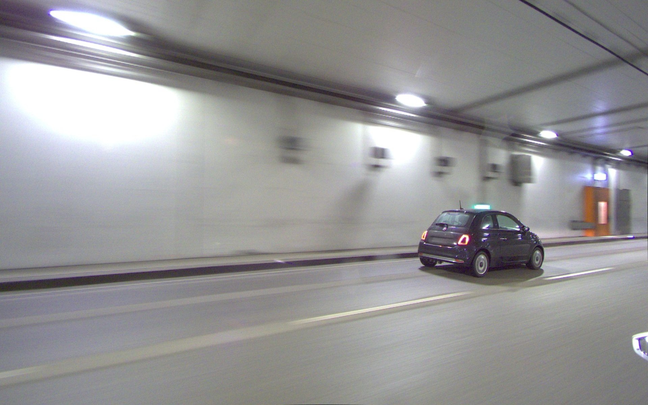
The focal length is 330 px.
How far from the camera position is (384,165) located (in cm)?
1132

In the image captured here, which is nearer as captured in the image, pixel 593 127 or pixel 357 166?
pixel 357 166

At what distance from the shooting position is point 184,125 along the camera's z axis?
805cm

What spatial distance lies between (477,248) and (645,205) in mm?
25190

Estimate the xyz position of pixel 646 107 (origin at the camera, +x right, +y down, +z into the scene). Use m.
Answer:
(11.82, -3.45, 12.26)

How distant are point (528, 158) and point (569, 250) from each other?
5.14m

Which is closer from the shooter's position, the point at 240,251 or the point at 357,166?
the point at 240,251

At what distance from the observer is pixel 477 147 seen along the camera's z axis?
13.8m

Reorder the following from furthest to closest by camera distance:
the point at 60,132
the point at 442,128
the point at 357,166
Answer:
the point at 442,128 > the point at 357,166 > the point at 60,132

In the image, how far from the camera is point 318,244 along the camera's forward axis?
977 centimetres

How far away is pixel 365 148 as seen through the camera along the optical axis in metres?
10.8

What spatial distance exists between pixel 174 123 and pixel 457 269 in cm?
721

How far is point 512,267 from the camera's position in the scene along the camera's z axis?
26.1ft

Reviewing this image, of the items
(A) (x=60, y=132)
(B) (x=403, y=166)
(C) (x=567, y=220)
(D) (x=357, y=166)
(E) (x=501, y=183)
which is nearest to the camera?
(A) (x=60, y=132)

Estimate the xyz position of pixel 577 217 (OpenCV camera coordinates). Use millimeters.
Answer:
(13655, 647, 18037)

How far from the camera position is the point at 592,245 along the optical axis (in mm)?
13006

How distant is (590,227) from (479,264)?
14.8 meters

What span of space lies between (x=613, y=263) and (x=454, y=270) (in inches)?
204

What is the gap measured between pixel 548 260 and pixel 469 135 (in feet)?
19.9

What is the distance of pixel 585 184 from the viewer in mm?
18313

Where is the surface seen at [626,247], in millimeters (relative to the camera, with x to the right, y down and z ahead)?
(11270, 1548, 12486)

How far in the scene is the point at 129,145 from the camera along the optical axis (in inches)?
294

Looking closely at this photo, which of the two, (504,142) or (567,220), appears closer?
(504,142)
